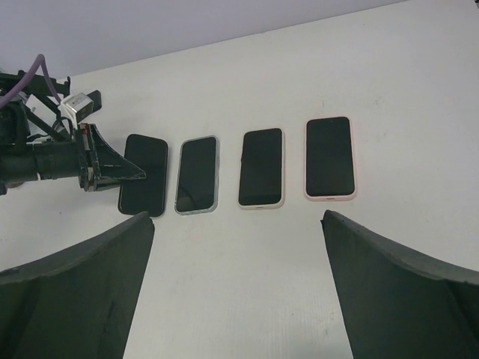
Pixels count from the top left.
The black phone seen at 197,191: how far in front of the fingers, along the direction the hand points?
Around 226 millimeters.

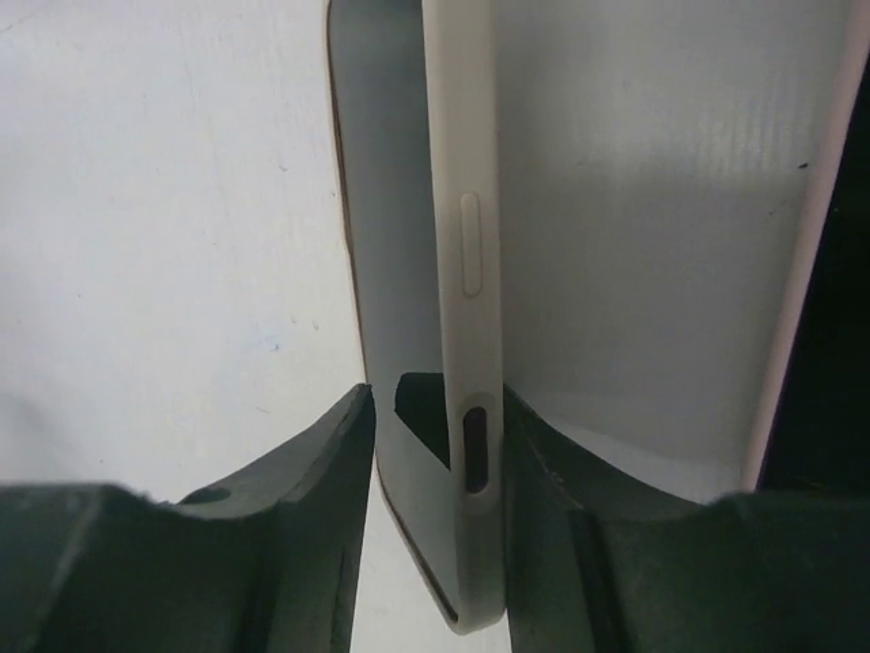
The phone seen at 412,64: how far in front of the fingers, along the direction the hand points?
Around 27 millimeters.

